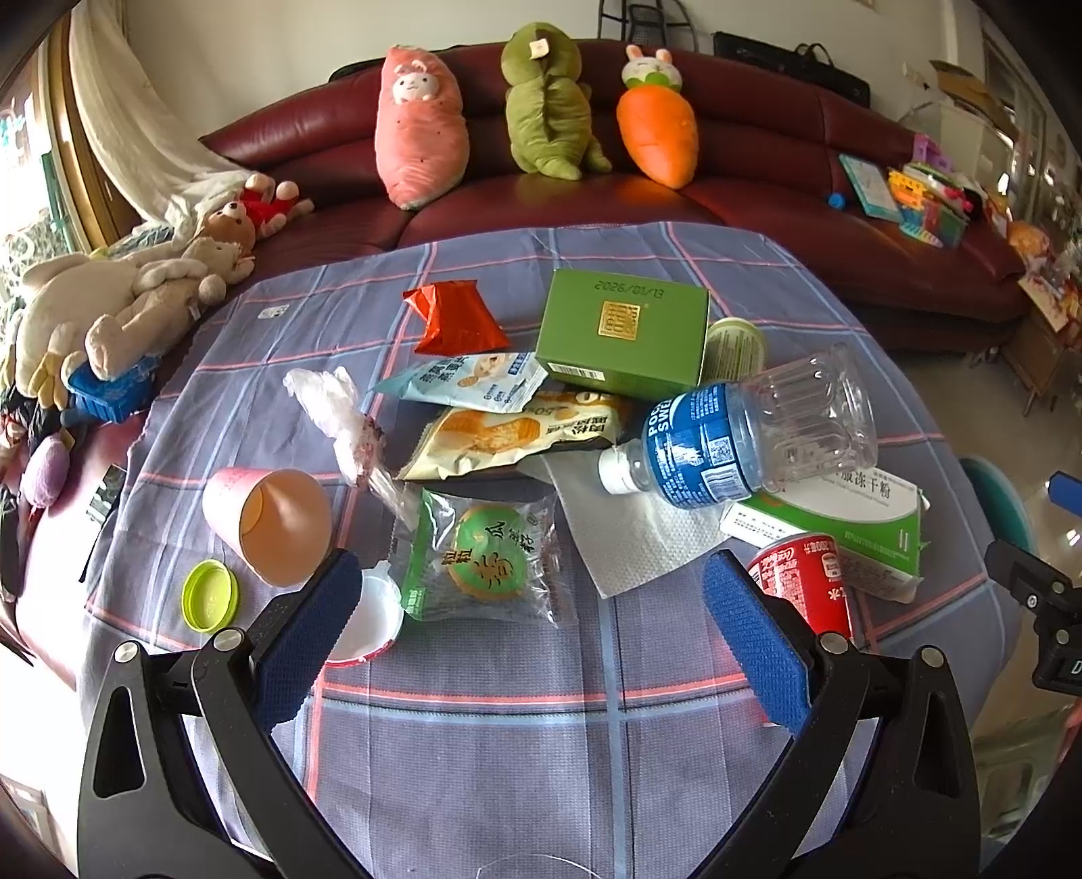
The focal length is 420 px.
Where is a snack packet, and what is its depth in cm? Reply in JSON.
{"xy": [464, 441], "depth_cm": 26.4}
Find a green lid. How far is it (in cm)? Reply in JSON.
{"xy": [208, 599], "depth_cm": 22.1}
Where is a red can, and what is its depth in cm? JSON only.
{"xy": [798, 568], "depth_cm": 17.0}
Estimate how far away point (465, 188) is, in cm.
94.0
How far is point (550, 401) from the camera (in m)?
0.280
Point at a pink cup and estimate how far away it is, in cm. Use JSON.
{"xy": [272, 517], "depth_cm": 27.0}
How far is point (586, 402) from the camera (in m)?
0.270
